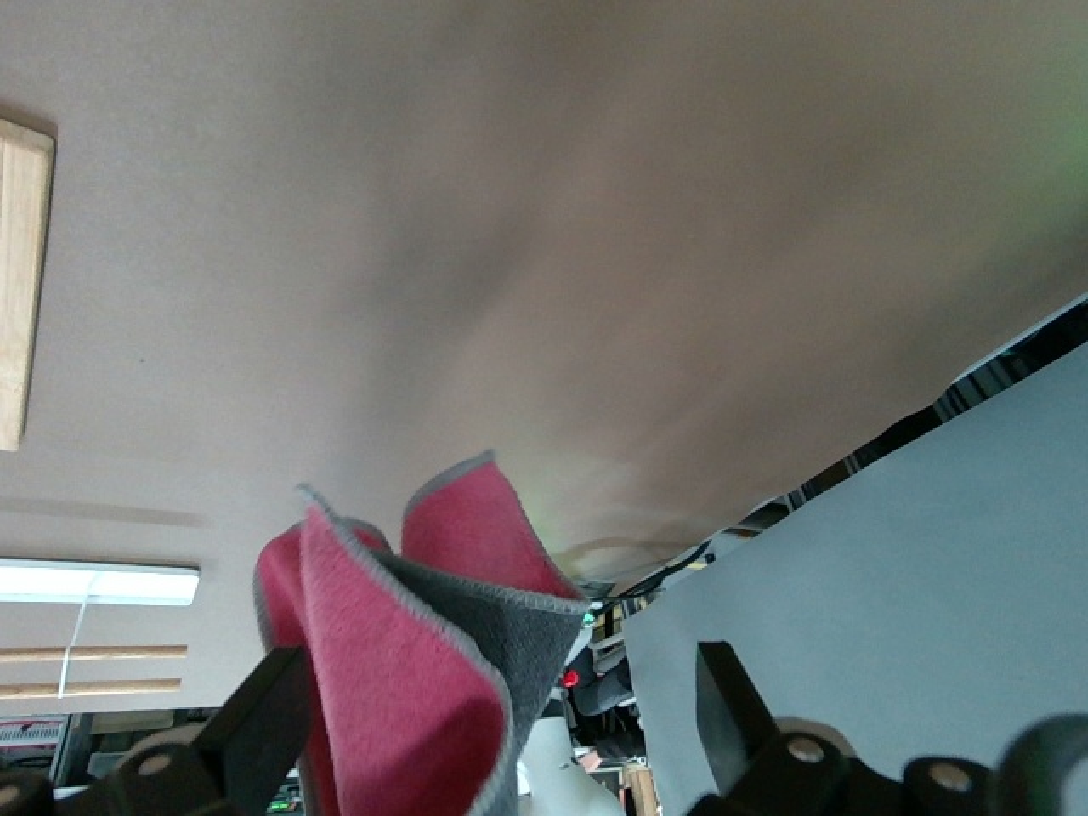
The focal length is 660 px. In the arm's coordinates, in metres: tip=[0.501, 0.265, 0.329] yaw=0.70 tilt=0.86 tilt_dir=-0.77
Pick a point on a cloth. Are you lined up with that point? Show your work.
Cloth: pixel (436, 641)
Spot straight below the gripper: (446, 24)
Gap right in the image ~ -0.020 m
Gap up in the image ~ -0.022 m
Image right, in the arm's axes = (cos(yaw), sin(yaw)) = (cos(0.70), sin(0.70)) = (0.765, 0.644)
Image up, in the arm's axes = (-sin(yaw), cos(yaw)) = (-0.644, 0.765)
Move = gap right * image right + gap up * image up = -0.020 * (0.765, 0.644) + (-0.022) * (-0.644, 0.765) = (-0.001, -0.030) m
Goal = tip + move = (0.501, 0.265) + (-0.001, -0.030) = (0.500, 0.235) m
Length of the move = sqrt((-0.001)**2 + (-0.030)**2) = 0.030 m
Lined up (within 0.02 m)? 0.030 >= 0.02, so no
